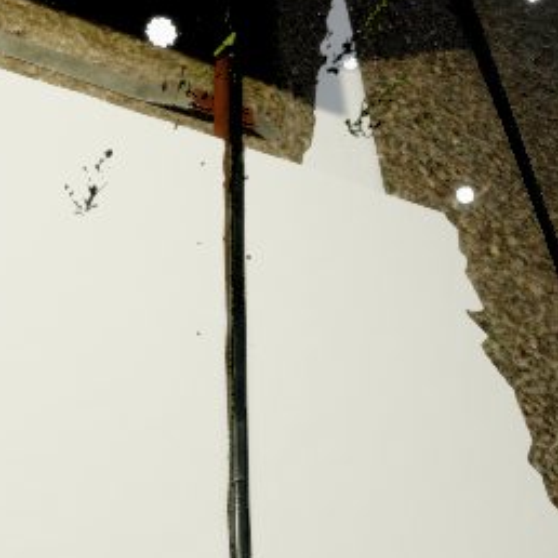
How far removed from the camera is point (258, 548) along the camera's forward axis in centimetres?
291

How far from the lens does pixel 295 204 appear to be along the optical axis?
4.46 metres

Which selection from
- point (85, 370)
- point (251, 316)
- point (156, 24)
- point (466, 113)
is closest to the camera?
point (156, 24)

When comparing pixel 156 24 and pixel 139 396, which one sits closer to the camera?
pixel 156 24

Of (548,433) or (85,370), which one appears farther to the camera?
(548,433)

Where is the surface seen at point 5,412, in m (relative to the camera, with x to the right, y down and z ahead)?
(-1.15, 0.56, 2.71)

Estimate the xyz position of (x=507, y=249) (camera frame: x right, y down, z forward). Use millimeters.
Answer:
(1479, -170, 5108)

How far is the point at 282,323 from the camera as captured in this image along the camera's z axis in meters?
3.77

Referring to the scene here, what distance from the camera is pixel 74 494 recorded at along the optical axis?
2.66 m

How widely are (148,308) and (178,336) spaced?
0.21 m

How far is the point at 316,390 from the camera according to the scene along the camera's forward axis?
3.62 meters

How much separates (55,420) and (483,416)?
2.40m

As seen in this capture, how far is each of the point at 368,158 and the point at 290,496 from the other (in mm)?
3002

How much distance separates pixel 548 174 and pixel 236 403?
391cm

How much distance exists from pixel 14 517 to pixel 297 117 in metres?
3.70

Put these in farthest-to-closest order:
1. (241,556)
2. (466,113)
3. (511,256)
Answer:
(466,113) > (511,256) > (241,556)

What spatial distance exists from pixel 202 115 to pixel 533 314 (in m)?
2.48

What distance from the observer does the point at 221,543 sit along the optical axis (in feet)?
9.31

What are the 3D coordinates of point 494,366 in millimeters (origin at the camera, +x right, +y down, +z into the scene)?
(1217, 539, 4381)

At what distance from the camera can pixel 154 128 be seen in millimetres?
4285

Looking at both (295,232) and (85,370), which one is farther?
(295,232)

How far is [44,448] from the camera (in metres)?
2.70

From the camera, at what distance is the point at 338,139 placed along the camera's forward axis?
5441 millimetres
